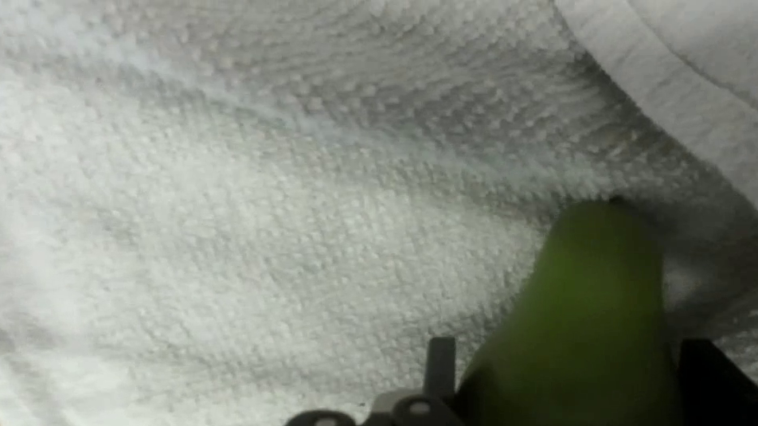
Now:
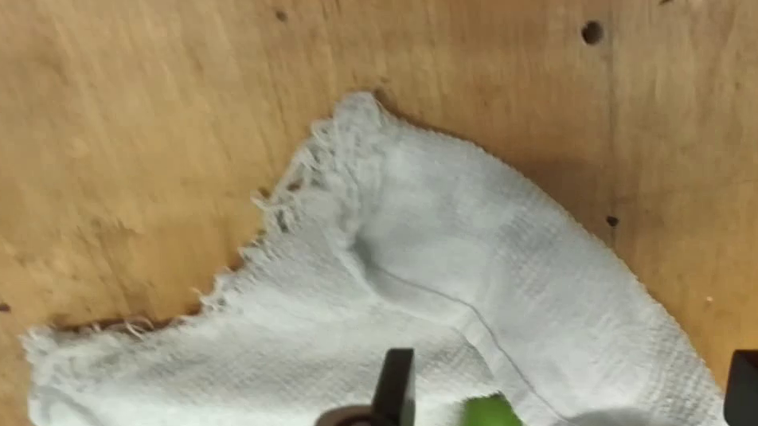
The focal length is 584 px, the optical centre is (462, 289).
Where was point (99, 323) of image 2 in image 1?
out of view
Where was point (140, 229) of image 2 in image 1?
out of view
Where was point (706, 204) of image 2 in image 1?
out of view
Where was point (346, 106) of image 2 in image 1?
out of view
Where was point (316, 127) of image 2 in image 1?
out of view
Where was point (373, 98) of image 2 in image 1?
out of view
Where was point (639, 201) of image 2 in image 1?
out of view
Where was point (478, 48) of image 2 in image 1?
out of view
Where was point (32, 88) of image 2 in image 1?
out of view
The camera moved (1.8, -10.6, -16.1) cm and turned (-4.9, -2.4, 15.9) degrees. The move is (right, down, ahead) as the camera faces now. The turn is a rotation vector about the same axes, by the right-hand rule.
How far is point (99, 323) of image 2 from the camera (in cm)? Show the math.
Match in image 1: out of view, so can't triangulate
Depth by eye ~ 29.4 cm
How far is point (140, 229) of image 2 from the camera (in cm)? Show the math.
Match in image 1: out of view, so can't triangulate
Depth by eye ~ 27.4 cm
